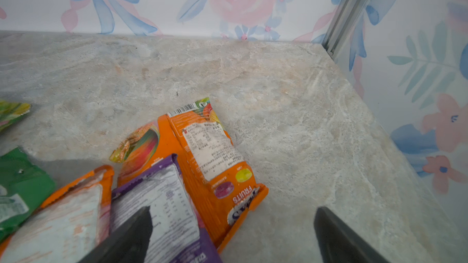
**Check whether the end effector's approach axis comes within 0.05 m of the orange packet near column 209, row 150. Return a boolean.**
true

**Check whether the end effector's approach axis comes within 0.04 m of the purple packet near column 165, row 204. Return a boolean.**
false

**gripper pushed 0.2 m where it points... still short of the orange packet near column 209, row 150? Return a boolean.**
false

**If the gripper moves 0.01 m in the direction it points, is it still short of the purple packet near column 165, row 204, or not? Return a boolean.**
true

